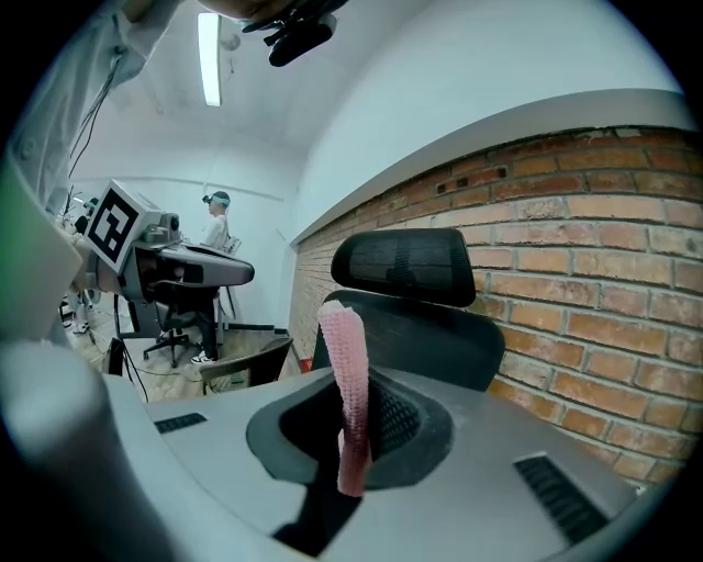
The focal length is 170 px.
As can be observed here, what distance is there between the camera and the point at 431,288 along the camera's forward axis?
0.354 metres

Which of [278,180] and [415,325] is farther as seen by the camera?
[278,180]

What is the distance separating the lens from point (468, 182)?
1.319 feet

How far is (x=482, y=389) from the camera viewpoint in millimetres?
281

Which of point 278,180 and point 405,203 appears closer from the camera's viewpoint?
point 405,203

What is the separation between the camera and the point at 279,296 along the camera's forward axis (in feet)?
8.312

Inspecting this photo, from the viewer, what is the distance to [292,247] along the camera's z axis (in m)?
2.566

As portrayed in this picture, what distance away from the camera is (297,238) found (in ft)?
6.807

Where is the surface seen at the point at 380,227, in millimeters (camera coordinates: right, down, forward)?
(127, -254, 771)

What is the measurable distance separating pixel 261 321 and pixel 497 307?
284.3 centimetres

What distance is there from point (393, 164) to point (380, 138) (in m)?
0.238

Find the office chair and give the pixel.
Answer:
(428, 306)

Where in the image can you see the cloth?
(346, 363)

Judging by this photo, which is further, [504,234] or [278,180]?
[278,180]

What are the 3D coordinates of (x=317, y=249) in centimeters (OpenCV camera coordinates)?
(-35.9, -30.6, 160.6)

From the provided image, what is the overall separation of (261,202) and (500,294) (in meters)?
3.003

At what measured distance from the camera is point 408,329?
0.445 metres

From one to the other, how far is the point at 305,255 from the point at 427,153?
183.9cm

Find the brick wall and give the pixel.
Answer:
(593,273)

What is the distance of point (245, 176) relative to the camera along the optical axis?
2.142 m
